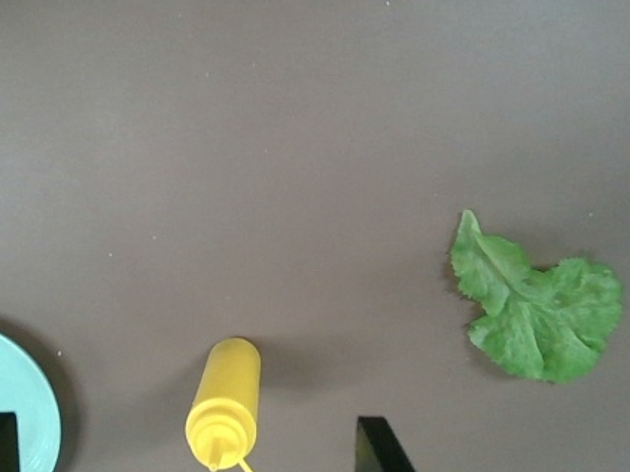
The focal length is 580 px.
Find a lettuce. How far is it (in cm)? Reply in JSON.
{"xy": [539, 307], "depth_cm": 48.4}
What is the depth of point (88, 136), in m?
0.503
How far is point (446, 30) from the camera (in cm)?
46.9
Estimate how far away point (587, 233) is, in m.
0.481
